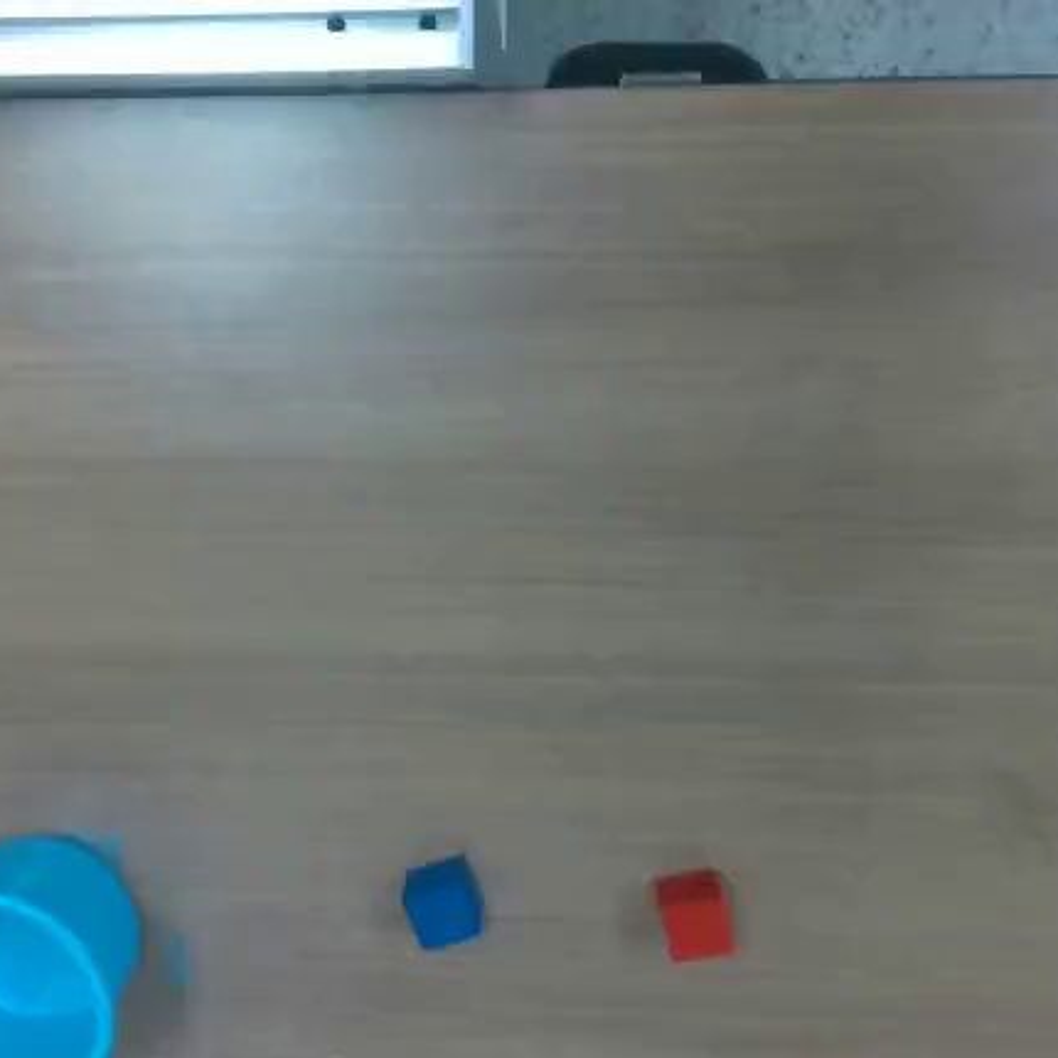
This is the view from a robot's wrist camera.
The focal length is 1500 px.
The red cube at column 692, row 914 measures 2.6 cm across.
The camera sees the blue cube at column 441, row 901 at a depth of 59.6 cm.
